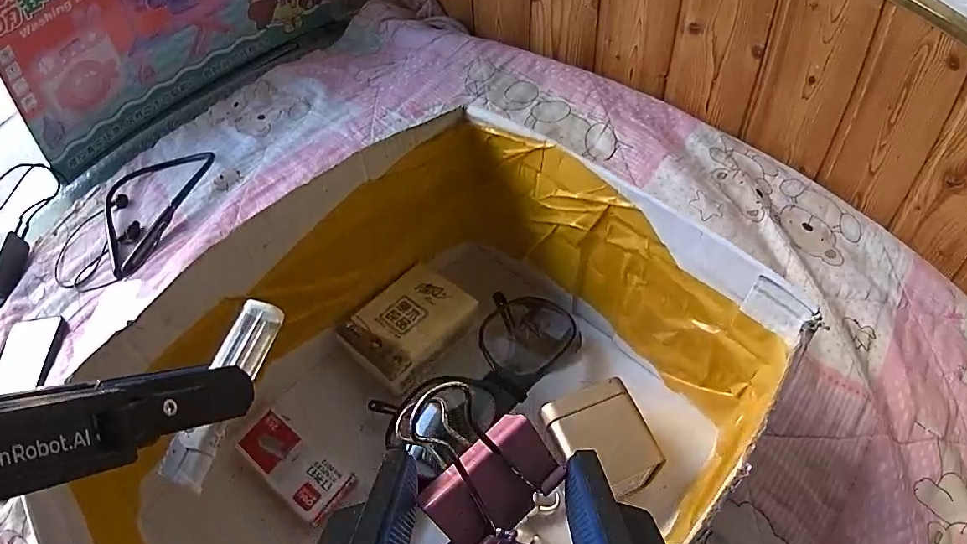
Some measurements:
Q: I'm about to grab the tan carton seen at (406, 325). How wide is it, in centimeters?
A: 7.6 cm
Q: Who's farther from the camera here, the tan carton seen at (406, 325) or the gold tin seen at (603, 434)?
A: the tan carton
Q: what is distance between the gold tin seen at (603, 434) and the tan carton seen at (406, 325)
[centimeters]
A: 13.2 cm
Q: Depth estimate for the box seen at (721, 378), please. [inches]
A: 10.2 in
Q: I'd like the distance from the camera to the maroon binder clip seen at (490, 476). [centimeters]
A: 12.1 cm
